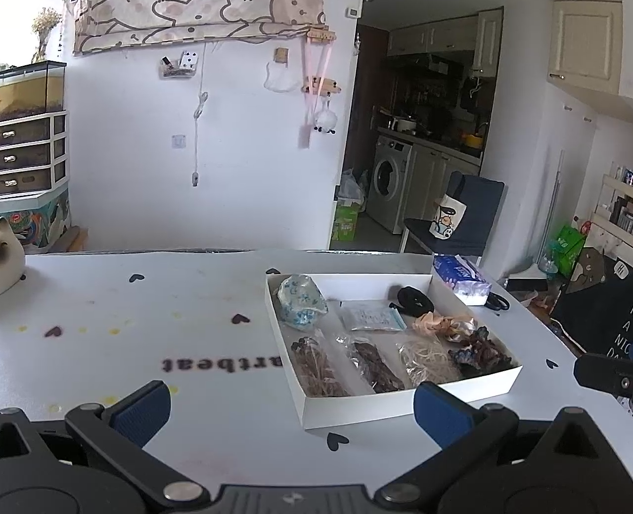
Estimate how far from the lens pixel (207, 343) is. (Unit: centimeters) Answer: 49.1cm
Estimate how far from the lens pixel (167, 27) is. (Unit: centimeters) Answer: 111.3cm
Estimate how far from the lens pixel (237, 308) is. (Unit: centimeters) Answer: 58.0cm
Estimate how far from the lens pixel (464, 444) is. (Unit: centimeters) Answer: 7.3cm
